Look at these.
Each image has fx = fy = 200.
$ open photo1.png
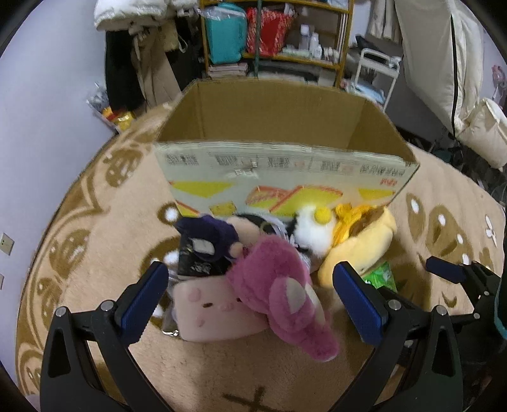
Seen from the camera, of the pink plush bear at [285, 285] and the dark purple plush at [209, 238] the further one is the dark purple plush.
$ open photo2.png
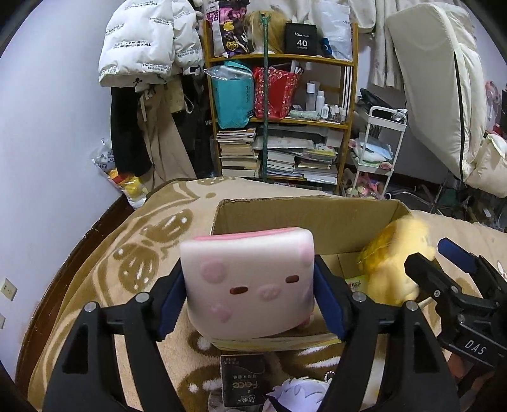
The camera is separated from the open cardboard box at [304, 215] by 22.9 cm.
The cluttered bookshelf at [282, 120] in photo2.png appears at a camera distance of 86.0 cm.
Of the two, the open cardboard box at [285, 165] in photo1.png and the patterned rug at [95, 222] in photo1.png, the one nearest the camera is the open cardboard box.
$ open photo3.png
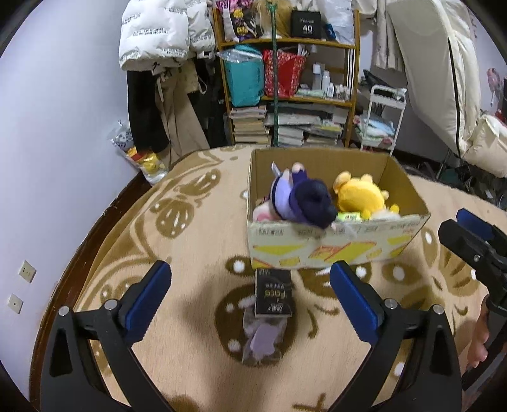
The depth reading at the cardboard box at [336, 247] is 21.8 cm.
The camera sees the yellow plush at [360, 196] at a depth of 26.7 cm.
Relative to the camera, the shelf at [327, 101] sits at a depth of 84.5 cm.
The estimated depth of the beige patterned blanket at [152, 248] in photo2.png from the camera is 31.7 cm.
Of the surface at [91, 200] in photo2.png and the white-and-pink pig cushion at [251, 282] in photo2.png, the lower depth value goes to the white-and-pink pig cushion at [251, 282] in photo2.png.
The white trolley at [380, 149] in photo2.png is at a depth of 76.5 cm.
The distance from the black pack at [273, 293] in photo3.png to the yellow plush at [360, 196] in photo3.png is 19.1 cm.
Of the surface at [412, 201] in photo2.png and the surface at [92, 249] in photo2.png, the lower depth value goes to the surface at [92, 249] in photo2.png.
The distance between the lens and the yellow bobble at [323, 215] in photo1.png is 16.1 cm.
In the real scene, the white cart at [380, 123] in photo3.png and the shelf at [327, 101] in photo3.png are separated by 30.4 cm, point to point.
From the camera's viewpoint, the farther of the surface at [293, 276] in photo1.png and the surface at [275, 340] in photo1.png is the surface at [275, 340] in photo1.png.
